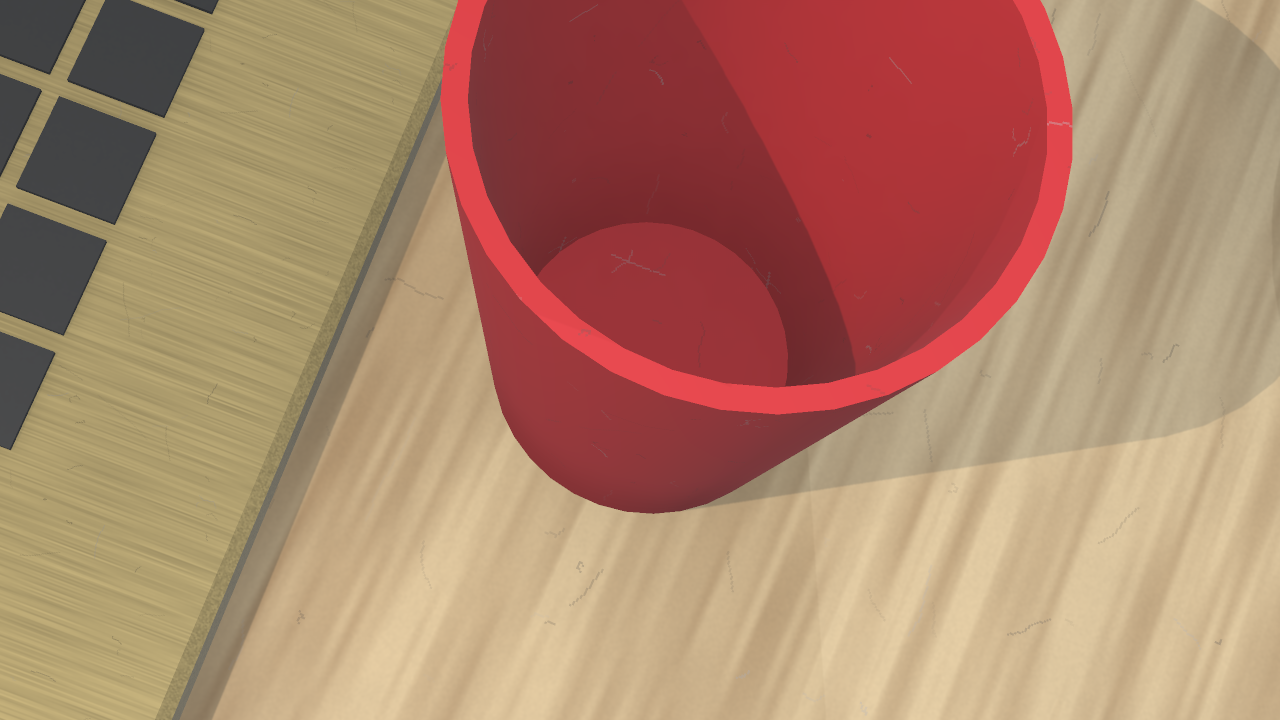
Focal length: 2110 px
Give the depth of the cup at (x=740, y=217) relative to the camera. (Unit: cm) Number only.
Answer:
33.3
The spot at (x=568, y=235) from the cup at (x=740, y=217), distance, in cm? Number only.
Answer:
2.8
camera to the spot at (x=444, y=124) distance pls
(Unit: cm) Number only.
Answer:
23.2
